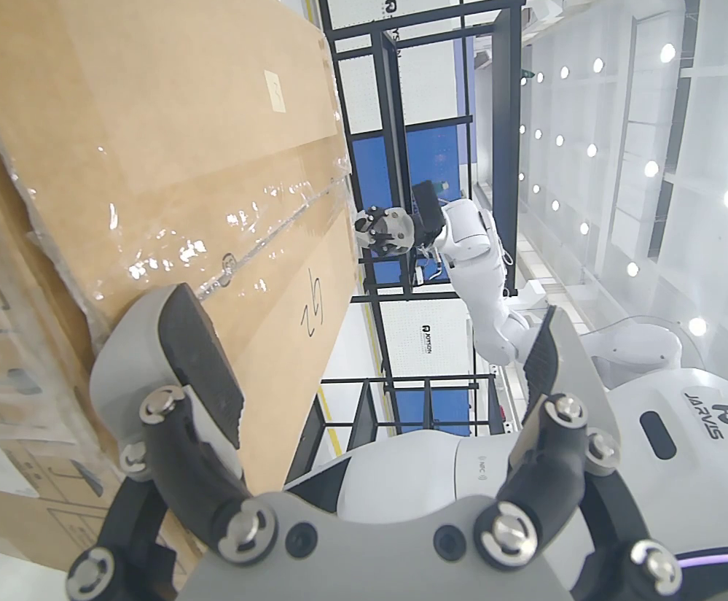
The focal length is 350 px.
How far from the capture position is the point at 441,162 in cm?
301.3

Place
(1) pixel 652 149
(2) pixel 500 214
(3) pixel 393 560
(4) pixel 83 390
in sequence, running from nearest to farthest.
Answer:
(3) pixel 393 560
(4) pixel 83 390
(2) pixel 500 214
(1) pixel 652 149

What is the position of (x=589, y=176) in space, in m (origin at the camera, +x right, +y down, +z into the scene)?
(3.159, -1.734, 4.663)

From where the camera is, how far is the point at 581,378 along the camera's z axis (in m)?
0.090

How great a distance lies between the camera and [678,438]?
371 mm

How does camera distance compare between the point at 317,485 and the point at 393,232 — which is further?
the point at 317,485

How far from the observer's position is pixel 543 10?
3967mm

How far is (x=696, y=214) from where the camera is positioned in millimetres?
3340

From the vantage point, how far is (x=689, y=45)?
3.102 meters

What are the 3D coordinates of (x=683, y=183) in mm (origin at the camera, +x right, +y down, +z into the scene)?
(3434, -1258, 3444)

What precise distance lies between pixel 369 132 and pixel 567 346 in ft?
10.545

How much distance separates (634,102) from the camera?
3.852 meters

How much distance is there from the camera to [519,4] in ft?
2.431

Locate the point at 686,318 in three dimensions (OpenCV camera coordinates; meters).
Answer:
(3.555, 0.200, 3.571)

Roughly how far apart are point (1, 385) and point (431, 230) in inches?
21.09

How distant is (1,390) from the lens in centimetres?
9.2

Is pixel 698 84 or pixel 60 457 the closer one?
pixel 60 457

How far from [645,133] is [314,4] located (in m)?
3.875

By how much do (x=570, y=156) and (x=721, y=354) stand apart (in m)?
3.250

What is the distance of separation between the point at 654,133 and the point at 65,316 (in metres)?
5.281

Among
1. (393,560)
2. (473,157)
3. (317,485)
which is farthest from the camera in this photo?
(473,157)

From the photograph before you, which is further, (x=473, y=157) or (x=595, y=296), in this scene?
(x=595, y=296)

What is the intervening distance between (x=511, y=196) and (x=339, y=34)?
63.0 cm
